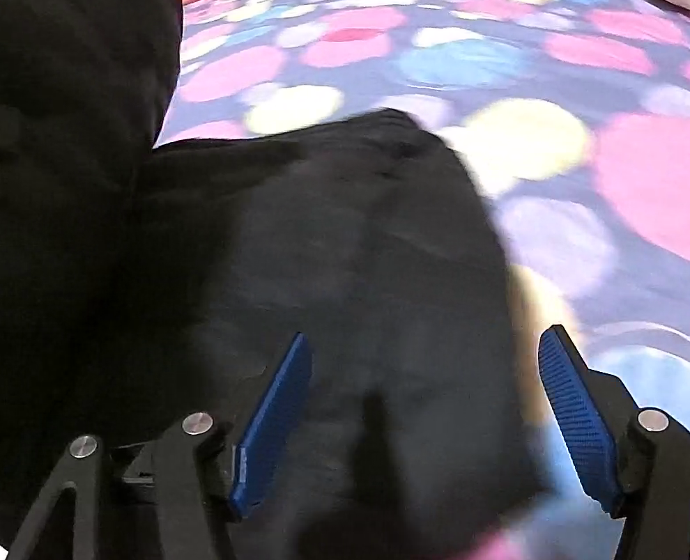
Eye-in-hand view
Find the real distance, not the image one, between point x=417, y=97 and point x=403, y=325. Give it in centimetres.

approx. 26.4 centimetres

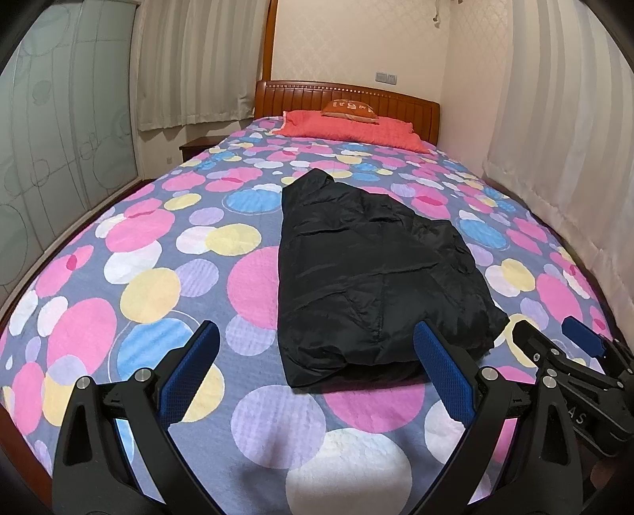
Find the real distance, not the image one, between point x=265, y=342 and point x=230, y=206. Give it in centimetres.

approx. 35.7 centimetres

